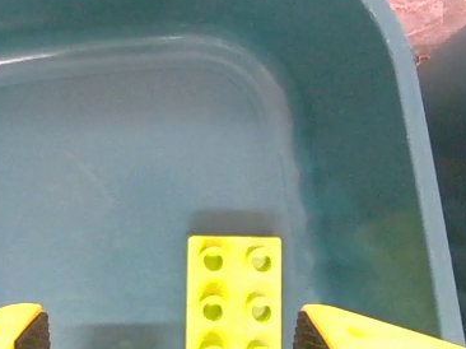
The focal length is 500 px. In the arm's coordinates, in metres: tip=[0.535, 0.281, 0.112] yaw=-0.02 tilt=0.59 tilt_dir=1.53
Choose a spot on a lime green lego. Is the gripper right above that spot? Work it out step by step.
Lime green lego: at (234, 271)
Going straight down, the gripper lands at: (169, 272)
Gap right in the image ≈ 0.022 m
Gap up in the image ≈ 0.001 m
Image right, in the arm's axes = (cos(yaw), sin(yaw)) = (cos(-0.02), sin(-0.02)) = (1.000, -0.020)
Image up, in the arm's axes = (-sin(yaw), cos(yaw)) = (0.020, 1.000)
Move = gap right × image right + gap up × image up = 0.022 × (1.000, -0.020) + 0.001 × (0.020, 1.000) = (0.022, 0.001) m
Goal = tip + move = (0.535, 0.281) + (0.022, 0.001) = (0.557, 0.282) m
Length of the move = √(0.022² + 0.001²) = 0.022 m
Lined up (within 0.02 m)? 0.022 ≥ 0.02, so no
